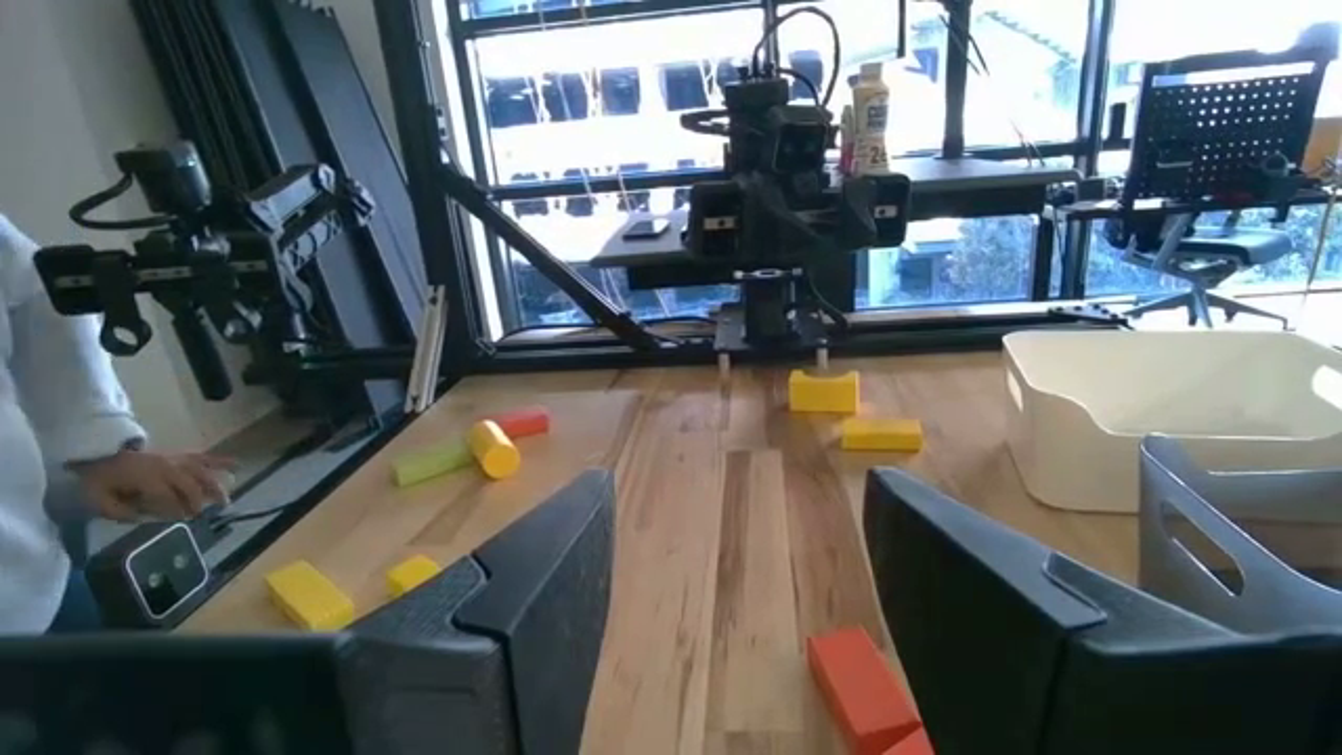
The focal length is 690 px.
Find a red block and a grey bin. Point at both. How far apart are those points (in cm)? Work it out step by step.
Red block: at (873, 714), depth ≈ 28.1 cm
Grey bin: at (1208, 575), depth ≈ 28.8 cm
Gap across the image ≈ 15.5 cm
Depth gap = 28.8 - 28.1 = 0.7 cm
Total distance = √(gap across the image² + depth gap²) = √(15.5² + 0.7²) = 15.5 cm
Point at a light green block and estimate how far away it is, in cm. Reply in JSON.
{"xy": [441, 460], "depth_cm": 56.1}
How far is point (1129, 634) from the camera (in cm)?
5.9
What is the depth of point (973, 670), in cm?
7.5
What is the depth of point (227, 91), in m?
2.342
